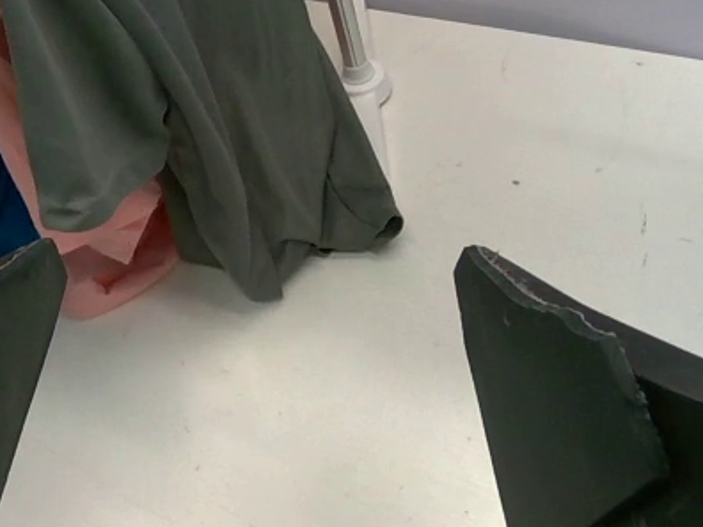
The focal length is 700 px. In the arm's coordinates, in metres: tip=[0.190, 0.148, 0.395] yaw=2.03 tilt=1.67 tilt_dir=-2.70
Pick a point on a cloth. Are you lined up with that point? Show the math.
Cloth: pixel (169, 57)
Spot straight below the gripper: below the picture
Offset right in the picture ≈ -0.091 m
Offset up in the picture ≈ 0.254 m
Picture right, in the arm's axes = (cos(yaw), sin(yaw)) = (cos(2.03), sin(2.03)) = (-0.443, 0.896)
Picture up, in the arm's axes = (-sin(yaw), cos(yaw)) = (-0.896, -0.443)
Move = offset right × picture right + offset up × picture up = -0.091 × (-0.443, 0.896) + 0.254 × (-0.896, -0.443) = (-0.187, -0.194) m
Target = tip + move = (0.190, 0.148) + (-0.187, -0.194) = (0.003, -0.046) m
Length of the move = √((-0.187)² + (-0.194)²) = 0.269 m
Lined up (within 0.02 m)? 0.269 ≥ 0.02, so no
